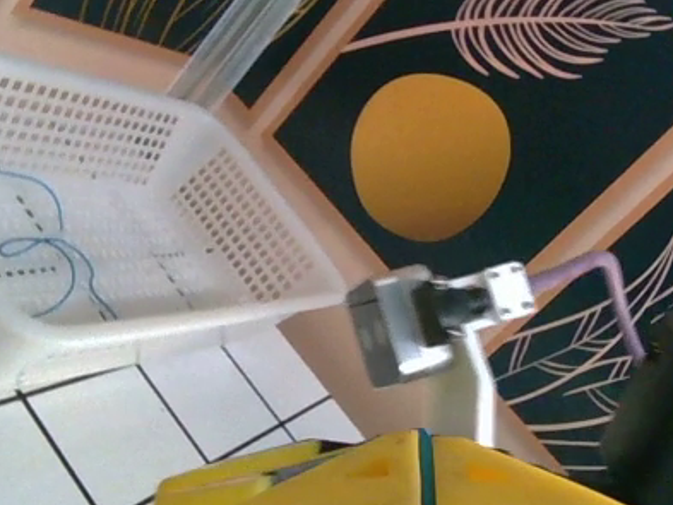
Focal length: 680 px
Prompt: Along the viewing direction, how far away is the spot at pixel <120, 149>? Measure in cm. Digits only.
Response: 66.5

Prompt: Along the viewing direction, how far away is the spot at pixel <418, 11>? Measure in cm. Digits only.
Response: 69.9

Prompt: Along the viewing direction, how far away is the spot at pixel <230, 285>? Measure in cm. Digits only.
Response: 68.9

Prompt: Along the viewing direction, how far away is the spot at pixel <596, 457>? Measure in cm. Digits only.
Response: 64.6

Prompt: Along the viewing direction, how far away is the spot at pixel <148, 473>? Measure in cm. Digits only.
Response: 48.3

